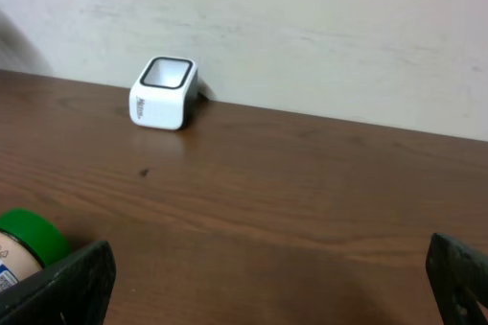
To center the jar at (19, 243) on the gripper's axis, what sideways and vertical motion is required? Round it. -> 17 centimetres left / 8 centimetres down
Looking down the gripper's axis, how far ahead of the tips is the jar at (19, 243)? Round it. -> 10 centimetres
